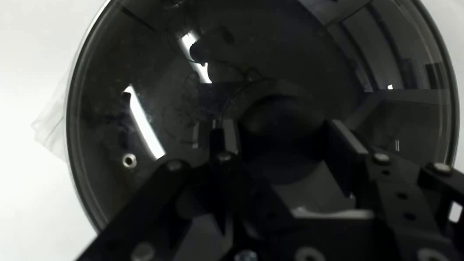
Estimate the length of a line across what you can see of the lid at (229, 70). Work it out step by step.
True span ≈ 23.3 cm
Edges: (67, 101), (438, 31)
Span in pixels = √((438 - 67)² + (101 - 31)²) = 378 px
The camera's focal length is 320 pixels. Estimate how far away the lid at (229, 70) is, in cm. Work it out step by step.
Depth = focal length · true span / span in pixels = 320 · 23.3 / 378 = 19.7 cm
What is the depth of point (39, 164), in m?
0.33
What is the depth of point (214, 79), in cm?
21.2
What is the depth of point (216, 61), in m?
0.21
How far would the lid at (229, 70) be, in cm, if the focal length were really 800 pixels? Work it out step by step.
Depth = focal length · true span / span in pixels = 800 · 23.3 / 378 = 49.3 cm
